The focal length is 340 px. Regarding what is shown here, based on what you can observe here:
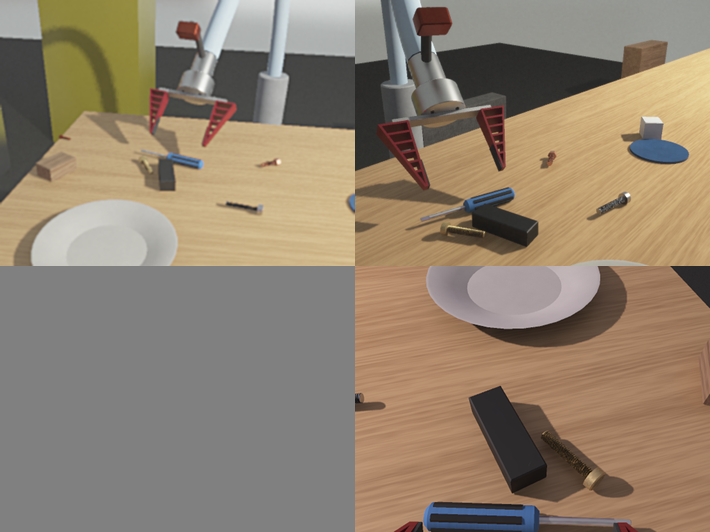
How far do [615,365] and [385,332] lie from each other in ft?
0.699

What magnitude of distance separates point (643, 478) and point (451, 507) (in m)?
0.127

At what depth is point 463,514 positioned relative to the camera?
19.3 centimetres

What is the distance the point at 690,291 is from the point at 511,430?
10.38 inches

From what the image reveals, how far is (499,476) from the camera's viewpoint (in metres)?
0.226

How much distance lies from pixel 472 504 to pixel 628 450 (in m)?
0.115

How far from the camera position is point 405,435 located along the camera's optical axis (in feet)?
0.809

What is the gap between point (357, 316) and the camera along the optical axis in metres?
0.331

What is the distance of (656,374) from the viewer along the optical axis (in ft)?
0.932

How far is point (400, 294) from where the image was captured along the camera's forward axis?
352 mm

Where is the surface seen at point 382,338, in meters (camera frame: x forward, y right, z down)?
(0.311, -0.137, -0.056)

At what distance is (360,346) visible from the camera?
0.305 metres

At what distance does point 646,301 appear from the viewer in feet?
1.134

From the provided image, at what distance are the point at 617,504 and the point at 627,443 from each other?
0.158 feet

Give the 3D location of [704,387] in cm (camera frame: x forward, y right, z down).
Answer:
(26.6, 13.8, -0.9)

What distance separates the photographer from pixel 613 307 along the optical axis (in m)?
0.340

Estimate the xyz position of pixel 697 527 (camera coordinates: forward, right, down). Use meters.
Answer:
(0.205, 0.103, 0.080)

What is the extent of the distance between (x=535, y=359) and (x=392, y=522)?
168mm
